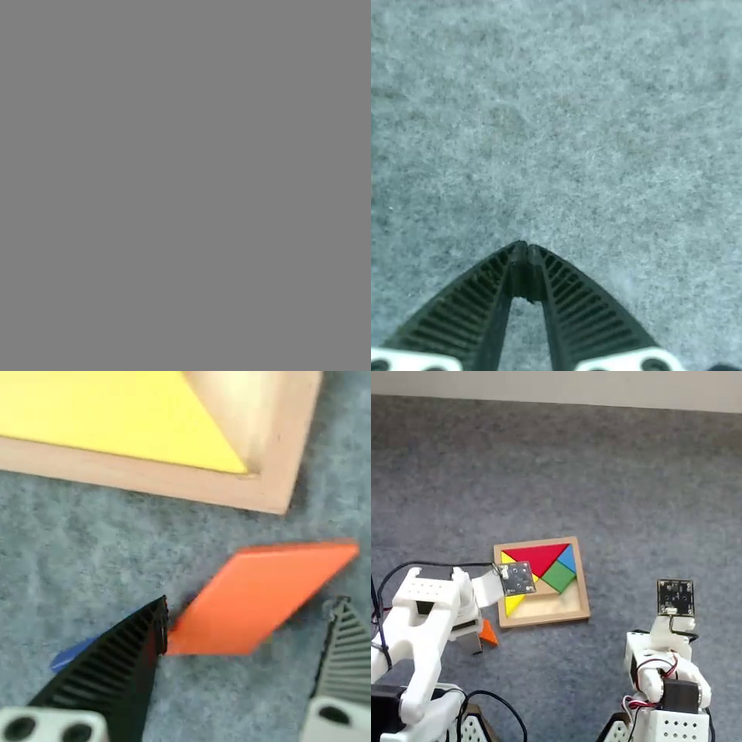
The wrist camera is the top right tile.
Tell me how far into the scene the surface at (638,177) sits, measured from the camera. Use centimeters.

Roughly 14.0 centimeters

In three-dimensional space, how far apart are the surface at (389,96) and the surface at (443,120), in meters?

Roughly 0.025 meters

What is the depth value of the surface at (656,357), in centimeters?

Roughly 7.8 centimeters

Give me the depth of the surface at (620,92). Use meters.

Roughly 0.144 meters

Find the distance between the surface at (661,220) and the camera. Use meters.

Roughly 0.137 meters

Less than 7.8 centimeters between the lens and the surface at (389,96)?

No

